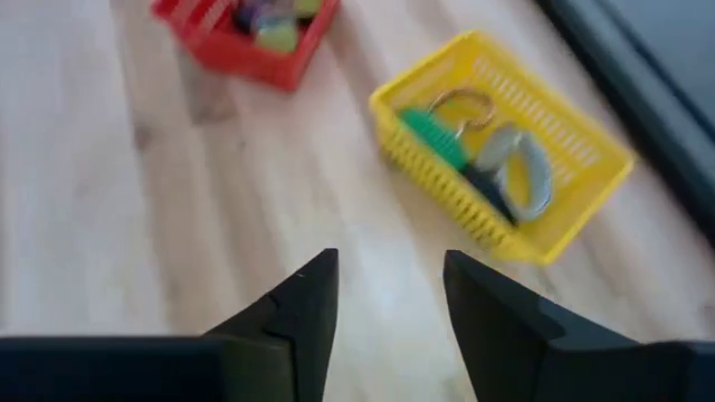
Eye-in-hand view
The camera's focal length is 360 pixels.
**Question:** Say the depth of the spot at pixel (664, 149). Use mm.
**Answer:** Depth: 304 millimetres.

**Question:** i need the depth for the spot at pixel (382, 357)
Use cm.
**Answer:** Looks like 23.4 centimetres.

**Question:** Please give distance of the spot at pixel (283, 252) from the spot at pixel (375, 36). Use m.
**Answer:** Roughly 0.223 metres in a straight line.

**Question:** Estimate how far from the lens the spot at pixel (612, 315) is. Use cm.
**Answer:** The depth is 25.9 centimetres.

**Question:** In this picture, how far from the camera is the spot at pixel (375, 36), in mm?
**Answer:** Around 342 millimetres.

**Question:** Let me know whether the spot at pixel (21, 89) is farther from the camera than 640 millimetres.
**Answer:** No

